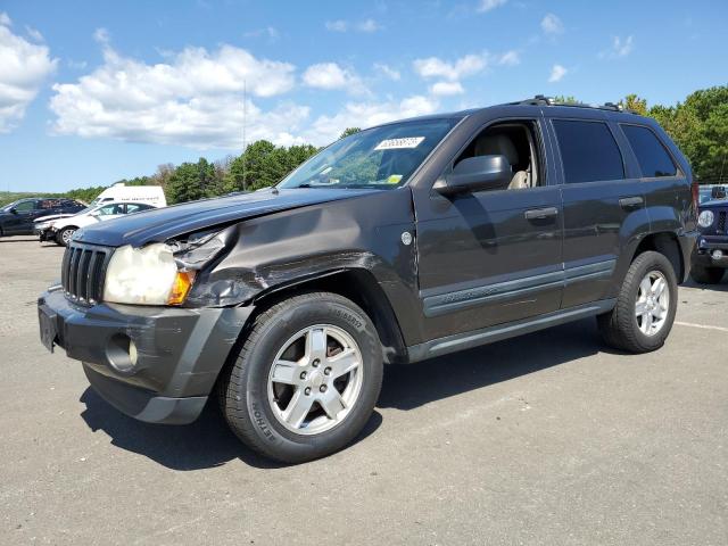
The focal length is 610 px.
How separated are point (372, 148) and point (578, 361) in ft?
7.71

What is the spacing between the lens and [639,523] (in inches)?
96.3

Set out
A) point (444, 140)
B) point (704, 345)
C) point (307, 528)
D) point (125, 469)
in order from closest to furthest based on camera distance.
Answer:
point (307, 528)
point (125, 469)
point (444, 140)
point (704, 345)

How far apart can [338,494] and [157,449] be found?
1.13 metres

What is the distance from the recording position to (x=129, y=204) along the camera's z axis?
65.8 feet

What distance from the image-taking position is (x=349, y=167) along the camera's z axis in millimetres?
4074

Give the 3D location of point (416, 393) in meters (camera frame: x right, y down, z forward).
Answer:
(0.36, 0.81, 4.09)

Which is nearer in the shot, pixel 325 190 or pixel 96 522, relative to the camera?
pixel 96 522

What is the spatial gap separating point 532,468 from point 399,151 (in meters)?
2.00

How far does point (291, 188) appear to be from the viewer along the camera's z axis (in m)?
4.12

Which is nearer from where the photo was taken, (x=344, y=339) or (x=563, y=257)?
(x=344, y=339)

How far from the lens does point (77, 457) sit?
3.18 meters

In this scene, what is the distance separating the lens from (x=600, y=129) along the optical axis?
183 inches

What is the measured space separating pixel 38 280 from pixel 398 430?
939 cm

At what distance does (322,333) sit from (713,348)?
12.4ft

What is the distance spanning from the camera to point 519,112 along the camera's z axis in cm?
413

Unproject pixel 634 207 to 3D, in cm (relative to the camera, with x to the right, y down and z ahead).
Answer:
(205, -50, 459)

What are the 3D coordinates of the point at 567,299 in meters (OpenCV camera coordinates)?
(1.41, 0.19, 4.20)

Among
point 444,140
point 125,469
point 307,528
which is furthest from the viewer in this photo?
point 444,140

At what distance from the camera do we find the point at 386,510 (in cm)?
259

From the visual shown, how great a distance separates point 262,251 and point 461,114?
1.80 m

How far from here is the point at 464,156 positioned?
382 centimetres

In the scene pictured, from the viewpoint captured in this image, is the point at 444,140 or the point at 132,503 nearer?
the point at 132,503
